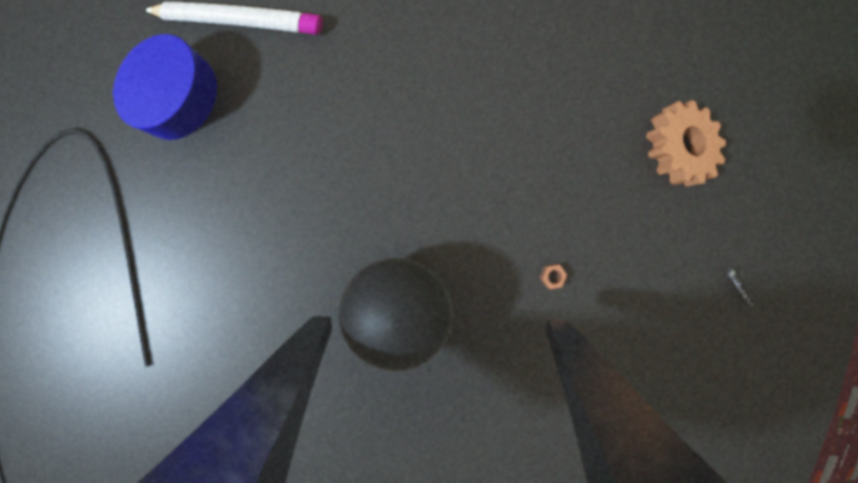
The planar move that aligns the end effector with the nut is 5.2 cm to the right and 0.2 cm up.
Among the ball and the cylinder, the end effector's fingertips are closer to the ball.
The forward distance from the fingertips along the gripper's axis to the pen is 6.2 cm.
The lateral correction needed for the gear is to the right.
To line the gripper up with the pen, it needs to move 9.1 cm to the left.
Lining up the fingers on the spot at pixel (600, 252) means moving them 7.3 cm to the right and 1.0 cm up.
Looking through the wrist camera, the vertical separation between the gripper's forward line and the pen is 11.7 cm up.
